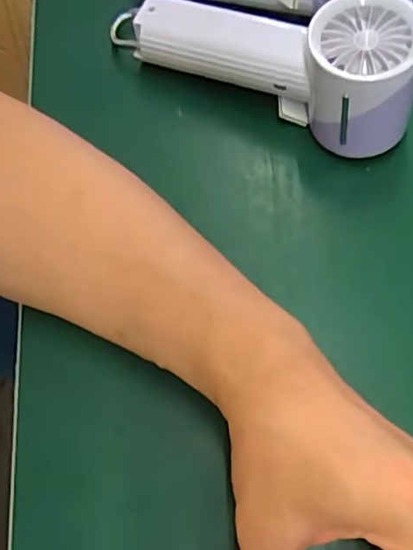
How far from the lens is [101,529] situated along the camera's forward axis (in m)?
0.281

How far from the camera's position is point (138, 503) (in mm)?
284

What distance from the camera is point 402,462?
0.618ft

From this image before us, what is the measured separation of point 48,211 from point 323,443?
0.165 m

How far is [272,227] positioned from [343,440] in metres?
0.165

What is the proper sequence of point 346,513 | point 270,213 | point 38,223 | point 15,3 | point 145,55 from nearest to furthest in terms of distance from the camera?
point 346,513
point 38,223
point 270,213
point 145,55
point 15,3

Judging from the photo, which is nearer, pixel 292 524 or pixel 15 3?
pixel 292 524

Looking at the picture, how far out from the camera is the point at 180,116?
379 millimetres

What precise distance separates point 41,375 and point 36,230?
0.286 ft

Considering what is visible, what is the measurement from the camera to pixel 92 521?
11.15 inches

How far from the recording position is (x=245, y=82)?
35.2 centimetres

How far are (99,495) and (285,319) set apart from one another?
14.3 centimetres

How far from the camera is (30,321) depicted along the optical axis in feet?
1.042

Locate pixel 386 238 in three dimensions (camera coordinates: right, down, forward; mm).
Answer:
(117, -21, 346)

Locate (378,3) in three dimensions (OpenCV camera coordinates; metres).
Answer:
(0.096, -0.144, 0.317)

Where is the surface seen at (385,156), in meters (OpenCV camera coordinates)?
(0.114, -0.071, 0.347)

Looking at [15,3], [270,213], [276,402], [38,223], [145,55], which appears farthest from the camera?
[15,3]

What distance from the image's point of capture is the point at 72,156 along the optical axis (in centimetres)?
28.8

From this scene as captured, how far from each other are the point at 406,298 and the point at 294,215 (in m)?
0.091

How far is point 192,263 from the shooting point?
253 mm

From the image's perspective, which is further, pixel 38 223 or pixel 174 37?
pixel 174 37

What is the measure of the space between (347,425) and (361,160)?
0.639ft
